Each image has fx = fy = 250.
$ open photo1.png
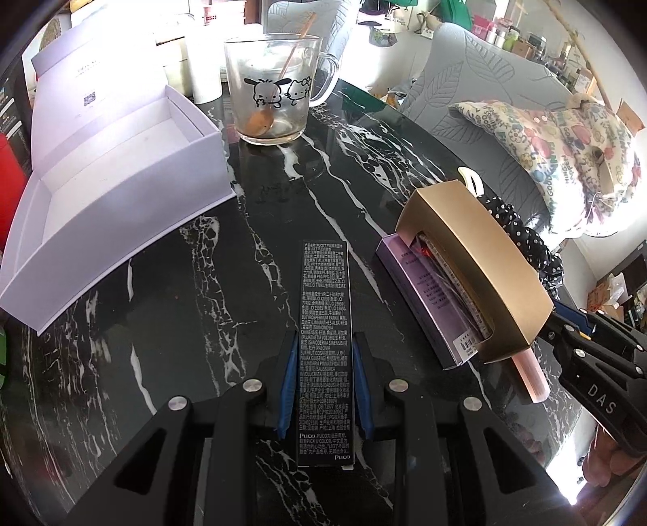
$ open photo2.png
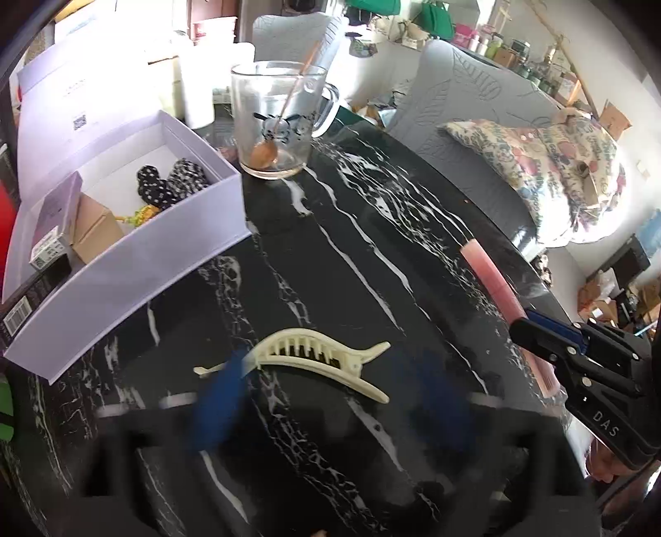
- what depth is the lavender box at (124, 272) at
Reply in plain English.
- It's roughly 11.8 cm from the lens.
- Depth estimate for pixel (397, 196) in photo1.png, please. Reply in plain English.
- It's 19.6 cm away.
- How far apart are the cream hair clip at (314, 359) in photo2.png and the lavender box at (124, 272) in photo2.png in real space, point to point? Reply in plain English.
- 13.1 cm or so.
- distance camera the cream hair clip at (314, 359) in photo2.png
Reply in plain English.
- The cream hair clip at (314, 359) in photo2.png sits about 14.6 cm away.
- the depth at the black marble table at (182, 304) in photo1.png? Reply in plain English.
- Depth: 13.3 cm.
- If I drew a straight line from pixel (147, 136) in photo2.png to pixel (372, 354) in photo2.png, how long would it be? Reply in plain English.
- Close to 35.0 cm.
